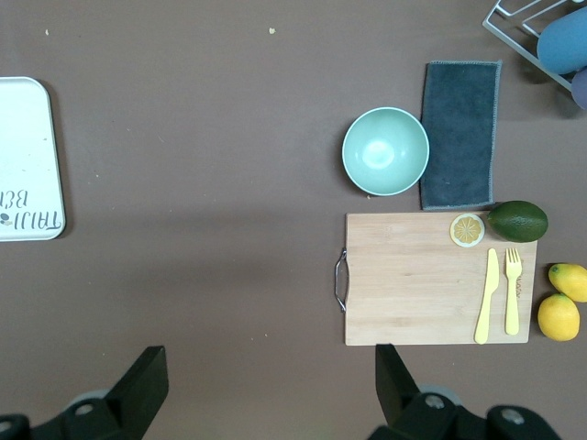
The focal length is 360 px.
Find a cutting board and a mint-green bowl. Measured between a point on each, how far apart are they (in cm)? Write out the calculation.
Cutting board: pixel (416, 284), depth ≈ 61.5 cm
Mint-green bowl: pixel (386, 148), depth ≈ 57.7 cm
Offset across the image ≈ 23.6 cm
Depth offset = 61.5 - 57.7 = 3.8 cm
Total distance = sqrt(offset across the image^2 + depth offset^2) = sqrt(23.6^2 + 3.8^2) = 23.9 cm
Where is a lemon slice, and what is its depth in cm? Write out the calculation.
Location: (468, 228)
Opposite edges: (450, 230), (484, 230)
Size in the image = 484 - 450 = 34 px
Actual size ≈ 5.8 cm
Depth = focal length * actual size / size in the image = 360 * 5.8 / 34 = 61.4 cm
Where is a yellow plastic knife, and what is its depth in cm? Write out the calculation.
Location: (492, 279)
Opposite edges: (480, 344), (496, 252)
Size in the image = sqrt((496 - 480)^2 + (344 - 252)^2) = 93 px
Actual size ≈ 16.8 cm
Depth = focal length * actual size / size in the image = 360 * 16.8 / 93 = 65.0 cm
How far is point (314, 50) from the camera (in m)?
0.568
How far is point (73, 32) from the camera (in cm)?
56.2
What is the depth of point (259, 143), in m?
0.589
